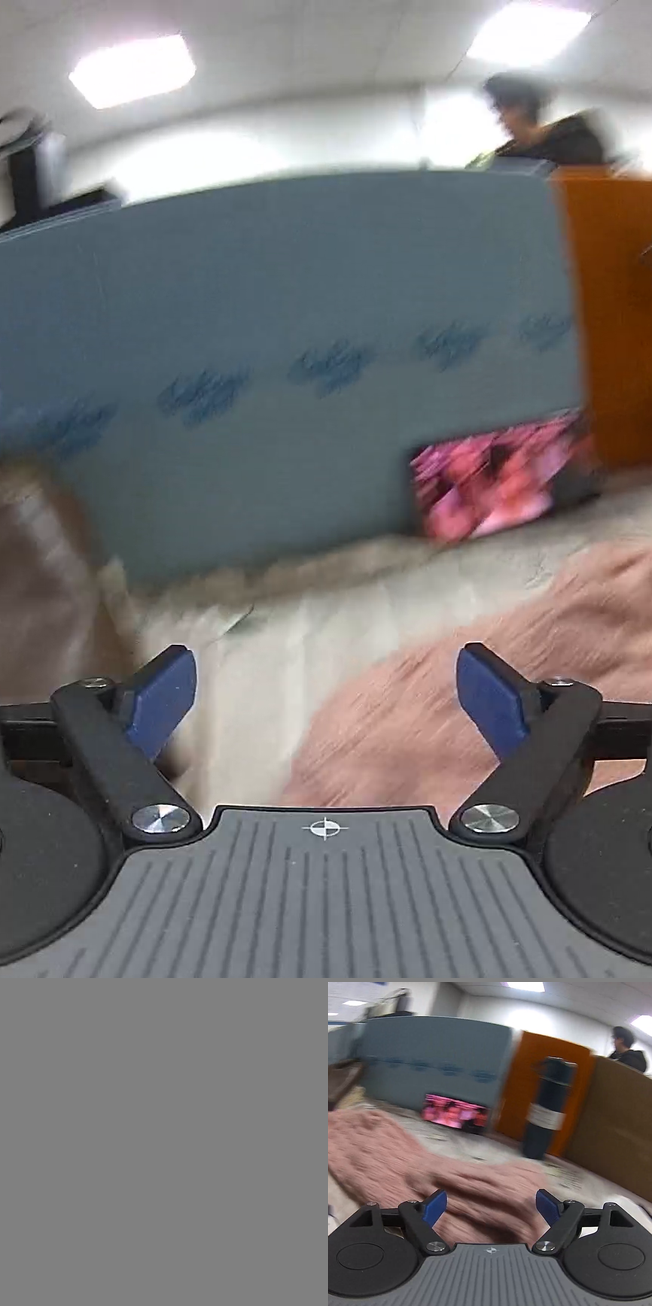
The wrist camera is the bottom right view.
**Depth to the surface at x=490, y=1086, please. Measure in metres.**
Looks like 0.433 m.

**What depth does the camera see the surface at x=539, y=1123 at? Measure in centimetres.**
I'd estimate 37.7 cm.

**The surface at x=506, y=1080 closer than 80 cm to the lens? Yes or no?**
Yes

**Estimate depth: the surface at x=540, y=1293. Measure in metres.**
0.034 m or so.

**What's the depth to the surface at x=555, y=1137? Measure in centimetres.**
Roughly 43.2 cm from the viewpoint.

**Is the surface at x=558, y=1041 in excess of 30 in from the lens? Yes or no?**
No

